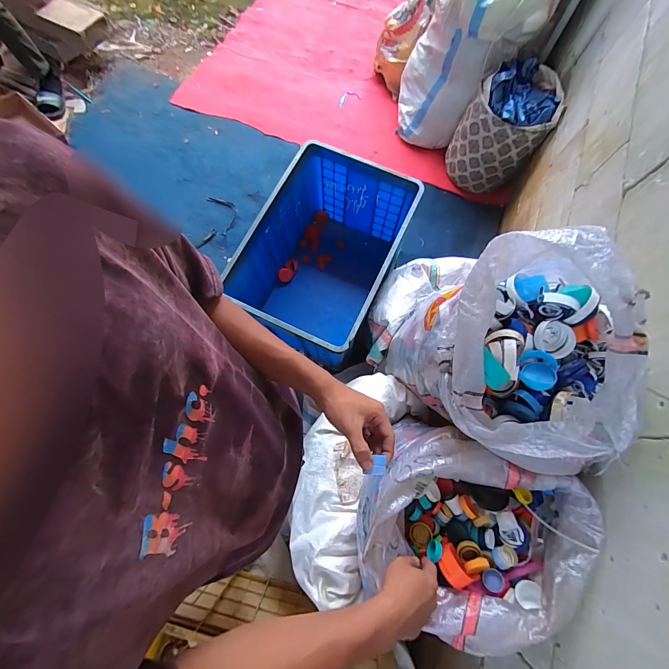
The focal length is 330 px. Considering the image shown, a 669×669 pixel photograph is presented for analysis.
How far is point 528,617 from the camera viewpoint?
500mm

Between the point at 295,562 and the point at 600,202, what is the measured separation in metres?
1.240

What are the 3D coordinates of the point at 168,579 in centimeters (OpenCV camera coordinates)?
(-13.0, 19.2, 25.8)

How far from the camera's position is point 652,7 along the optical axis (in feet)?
3.290

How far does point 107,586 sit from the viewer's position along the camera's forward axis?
0.203m

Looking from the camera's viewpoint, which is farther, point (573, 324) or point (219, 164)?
point (219, 164)

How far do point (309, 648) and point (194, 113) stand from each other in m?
2.457

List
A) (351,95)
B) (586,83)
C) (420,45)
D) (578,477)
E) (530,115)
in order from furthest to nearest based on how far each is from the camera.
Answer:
(351,95) > (420,45) > (530,115) > (586,83) > (578,477)

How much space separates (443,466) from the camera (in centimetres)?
55.5

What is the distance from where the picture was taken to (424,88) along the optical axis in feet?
5.495

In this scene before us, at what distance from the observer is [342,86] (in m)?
2.178

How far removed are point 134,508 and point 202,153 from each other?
7.073 ft

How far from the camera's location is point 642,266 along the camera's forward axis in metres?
0.653

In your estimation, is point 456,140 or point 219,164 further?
point 219,164

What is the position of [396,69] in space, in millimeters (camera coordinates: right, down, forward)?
(375, -1611, 2005)

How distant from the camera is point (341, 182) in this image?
1.229 meters

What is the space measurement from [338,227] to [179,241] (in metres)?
1.137

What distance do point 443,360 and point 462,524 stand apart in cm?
30.4

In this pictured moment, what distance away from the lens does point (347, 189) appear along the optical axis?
4.085ft

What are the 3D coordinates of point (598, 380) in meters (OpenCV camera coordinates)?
(0.477, 0.084, 0.597)

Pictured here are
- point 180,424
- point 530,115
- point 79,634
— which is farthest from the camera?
point 530,115

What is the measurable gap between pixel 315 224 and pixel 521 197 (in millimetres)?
989

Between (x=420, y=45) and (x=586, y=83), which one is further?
(x=420, y=45)
